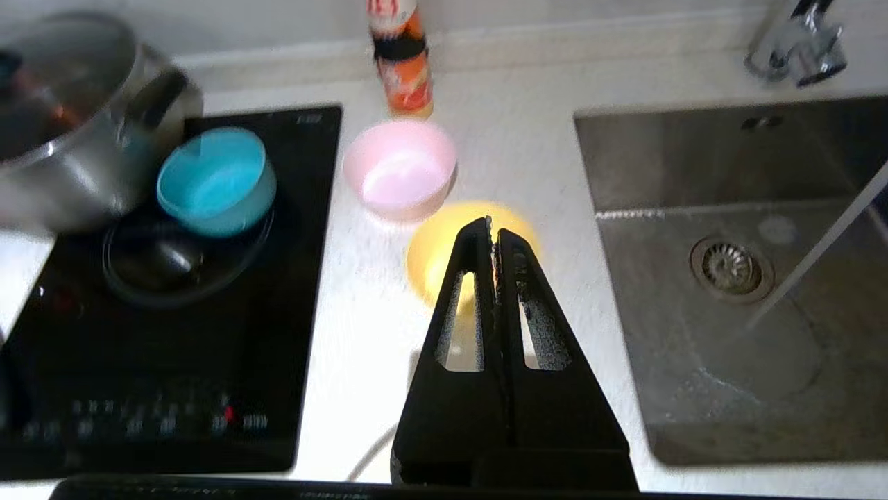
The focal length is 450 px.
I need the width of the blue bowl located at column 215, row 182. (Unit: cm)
Maybe 11.7 cm.
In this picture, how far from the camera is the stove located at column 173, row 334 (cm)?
I'd say 42.7 cm.
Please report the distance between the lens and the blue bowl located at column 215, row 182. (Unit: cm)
Around 50.5 cm.
